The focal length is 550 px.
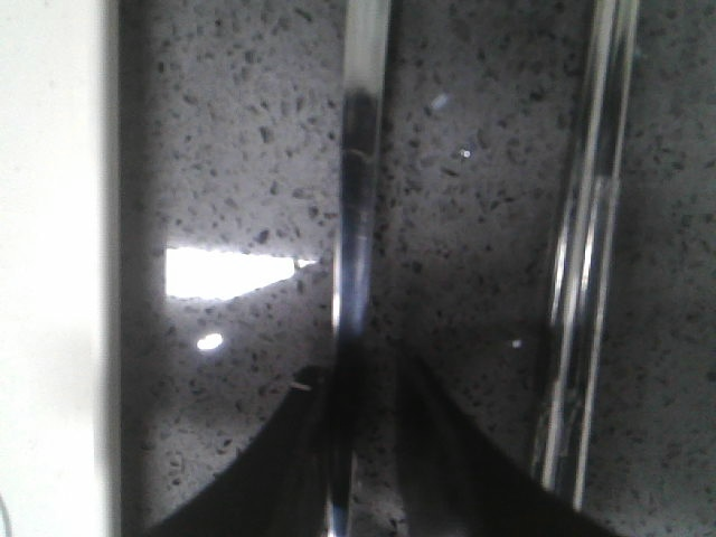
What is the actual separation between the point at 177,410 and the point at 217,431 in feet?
0.035

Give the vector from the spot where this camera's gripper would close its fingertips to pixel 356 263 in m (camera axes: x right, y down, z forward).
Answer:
(-0.003, -0.030, 0.003)

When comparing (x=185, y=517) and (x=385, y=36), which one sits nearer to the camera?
(x=185, y=517)

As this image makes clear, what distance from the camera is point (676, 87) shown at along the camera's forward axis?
4.36 inches

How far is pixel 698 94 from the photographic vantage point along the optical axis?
0.111m

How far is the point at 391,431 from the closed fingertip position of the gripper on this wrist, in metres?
0.015

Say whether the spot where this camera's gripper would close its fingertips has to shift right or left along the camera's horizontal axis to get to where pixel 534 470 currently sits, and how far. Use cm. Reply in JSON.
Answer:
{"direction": "right", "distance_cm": 3.8}

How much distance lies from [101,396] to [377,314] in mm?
62

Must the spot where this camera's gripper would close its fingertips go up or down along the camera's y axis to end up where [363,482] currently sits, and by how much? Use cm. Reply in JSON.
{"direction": "down", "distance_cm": 2.1}

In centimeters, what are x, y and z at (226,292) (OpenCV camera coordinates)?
(-2.8, 0.8, 12.2)

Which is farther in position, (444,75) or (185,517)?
(444,75)

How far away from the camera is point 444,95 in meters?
0.113

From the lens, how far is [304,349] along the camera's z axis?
12.4 centimetres

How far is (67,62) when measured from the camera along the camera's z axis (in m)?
0.113

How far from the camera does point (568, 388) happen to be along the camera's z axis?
0.401ft

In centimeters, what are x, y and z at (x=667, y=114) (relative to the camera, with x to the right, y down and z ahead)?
(6.3, -2.8, 11.2)

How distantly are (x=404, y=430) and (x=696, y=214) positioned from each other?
0.246ft

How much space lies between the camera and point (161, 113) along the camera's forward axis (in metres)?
0.116

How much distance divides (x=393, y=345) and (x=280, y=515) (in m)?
0.061

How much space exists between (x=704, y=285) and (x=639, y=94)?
0.140ft

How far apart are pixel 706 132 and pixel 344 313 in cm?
8.3

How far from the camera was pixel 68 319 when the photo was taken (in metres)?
0.123

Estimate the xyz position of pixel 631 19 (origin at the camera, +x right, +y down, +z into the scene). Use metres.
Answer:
(0.054, -0.046, 0.109)

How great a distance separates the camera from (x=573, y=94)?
11.2 cm

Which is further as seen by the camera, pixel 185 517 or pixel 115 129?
pixel 115 129
